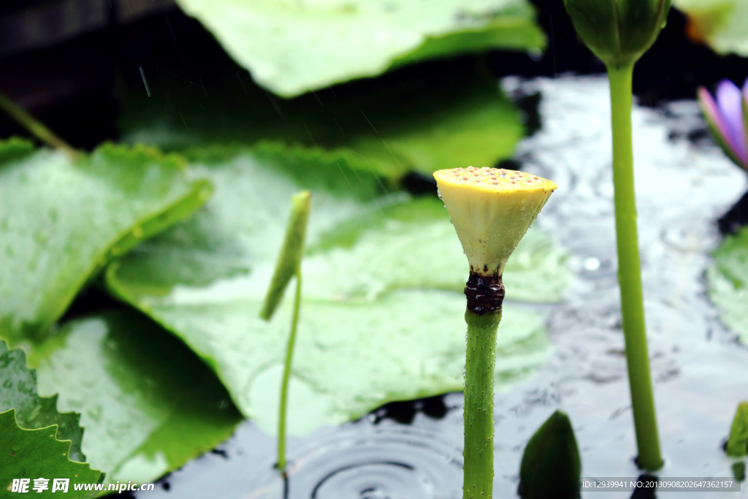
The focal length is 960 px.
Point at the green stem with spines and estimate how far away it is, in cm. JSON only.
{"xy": [631, 270], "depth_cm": 41.4}
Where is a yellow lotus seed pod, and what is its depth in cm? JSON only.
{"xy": [491, 211], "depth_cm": 32.0}
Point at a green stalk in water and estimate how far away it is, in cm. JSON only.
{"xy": [275, 296], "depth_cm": 47.8}
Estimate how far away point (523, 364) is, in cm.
56.6
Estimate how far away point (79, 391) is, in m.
0.521
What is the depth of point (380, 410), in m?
0.536
